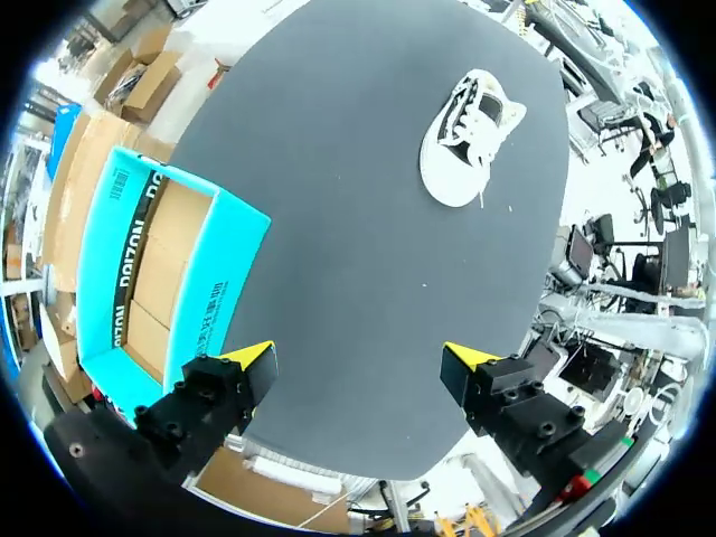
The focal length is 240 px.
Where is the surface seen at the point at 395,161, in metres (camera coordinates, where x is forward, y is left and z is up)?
(0.305, -0.049, 0.141)

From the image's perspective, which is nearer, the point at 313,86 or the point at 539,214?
the point at 313,86

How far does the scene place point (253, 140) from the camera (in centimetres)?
29.1

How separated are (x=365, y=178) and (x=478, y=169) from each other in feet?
0.490

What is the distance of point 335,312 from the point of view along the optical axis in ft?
1.008

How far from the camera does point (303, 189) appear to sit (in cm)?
29.9

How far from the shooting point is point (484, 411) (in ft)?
0.211

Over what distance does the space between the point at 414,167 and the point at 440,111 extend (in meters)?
0.120

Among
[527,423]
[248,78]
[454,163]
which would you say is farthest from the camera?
[248,78]

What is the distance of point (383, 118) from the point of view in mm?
302

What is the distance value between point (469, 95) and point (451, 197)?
0.490ft

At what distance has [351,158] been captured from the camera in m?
0.302

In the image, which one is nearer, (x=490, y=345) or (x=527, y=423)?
(x=527, y=423)

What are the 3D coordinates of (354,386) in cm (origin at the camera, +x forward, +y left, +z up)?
(31.3, 0.9, -18.1)

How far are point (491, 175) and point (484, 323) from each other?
0.235 metres

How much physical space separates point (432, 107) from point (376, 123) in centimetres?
10.2

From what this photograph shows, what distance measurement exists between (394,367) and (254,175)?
1.114ft

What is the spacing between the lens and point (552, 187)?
0.327m

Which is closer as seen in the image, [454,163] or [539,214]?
[454,163]

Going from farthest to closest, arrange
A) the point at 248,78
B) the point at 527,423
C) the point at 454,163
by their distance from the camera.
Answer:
1. the point at 248,78
2. the point at 454,163
3. the point at 527,423

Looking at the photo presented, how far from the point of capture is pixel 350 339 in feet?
1.017

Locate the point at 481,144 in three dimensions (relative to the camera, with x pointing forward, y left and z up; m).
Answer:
(0.232, -0.146, 0.142)

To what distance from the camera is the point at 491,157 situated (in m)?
0.244
